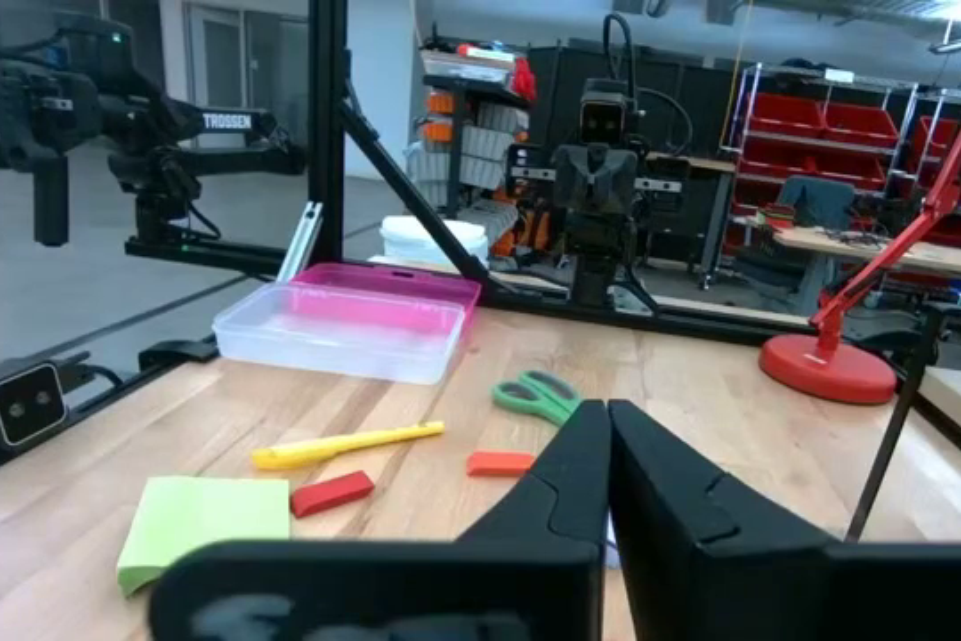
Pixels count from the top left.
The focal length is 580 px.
> If they were matching objects, which would take up fewer pixels in this wrist-camera shot, the red block at (324, 495) or the green scissors?
The green scissors.
> Which way in the image would the red block at (324, 495) need to slide to cover the green scissors, left or right?
Right.
> If the camera pans steadily, which direction, left or right, makes the red block at (324, 495) drop out of view soonest?
Right.
> Once the picture is rotated 180 degrees, which would have the smaller top-origin y pixel value, the red block at (324, 495) or the green scissors?
The red block.
> If someone denied that the green scissors is nearer the camera than the red block at (324, 495), would they be right or wrong?
Right.
